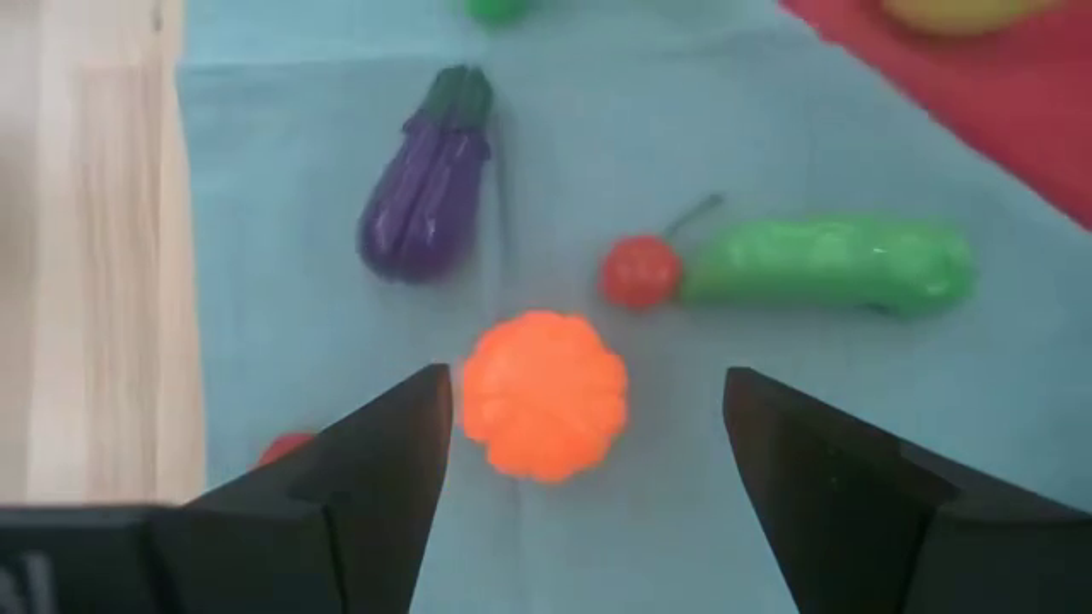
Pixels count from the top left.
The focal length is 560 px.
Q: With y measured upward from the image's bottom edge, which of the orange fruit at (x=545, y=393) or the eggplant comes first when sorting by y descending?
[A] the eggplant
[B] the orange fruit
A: [A] the eggplant
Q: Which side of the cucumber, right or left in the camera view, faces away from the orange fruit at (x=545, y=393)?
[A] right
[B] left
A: [A] right
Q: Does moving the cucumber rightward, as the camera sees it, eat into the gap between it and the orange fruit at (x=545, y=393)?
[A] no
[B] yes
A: [A] no
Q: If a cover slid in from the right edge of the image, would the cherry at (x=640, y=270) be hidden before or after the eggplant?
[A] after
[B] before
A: [B] before
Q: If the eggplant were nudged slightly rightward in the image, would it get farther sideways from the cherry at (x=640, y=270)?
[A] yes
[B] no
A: [B] no
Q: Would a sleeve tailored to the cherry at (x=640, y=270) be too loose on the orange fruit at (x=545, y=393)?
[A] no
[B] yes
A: [A] no
